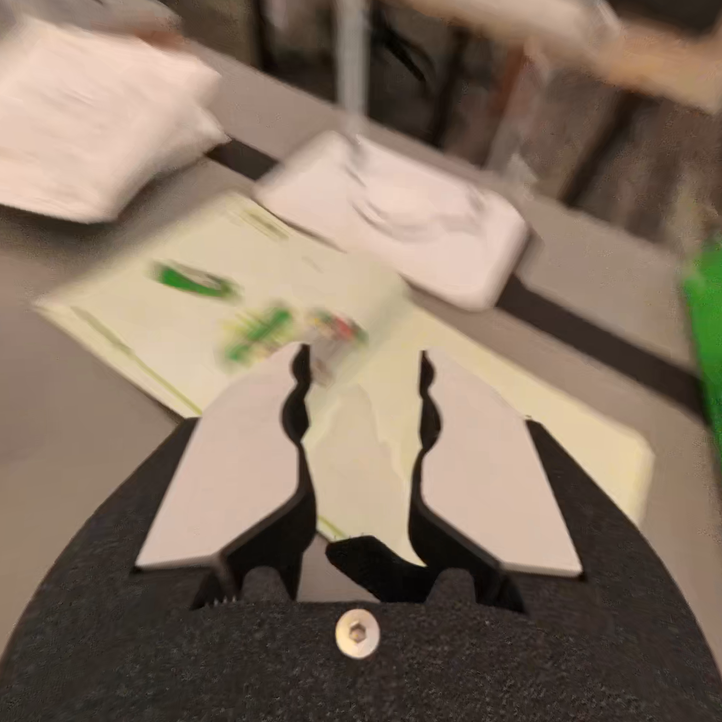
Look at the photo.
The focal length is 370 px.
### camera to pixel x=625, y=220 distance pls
About 171.9 cm

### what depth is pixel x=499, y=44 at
About 284.1 cm

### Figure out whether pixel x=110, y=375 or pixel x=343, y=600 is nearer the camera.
Pixel x=343, y=600

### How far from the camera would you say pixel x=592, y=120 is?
About 229.0 cm

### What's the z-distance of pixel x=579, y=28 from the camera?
About 20.2 cm

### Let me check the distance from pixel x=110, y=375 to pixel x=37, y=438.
About 5.0 cm

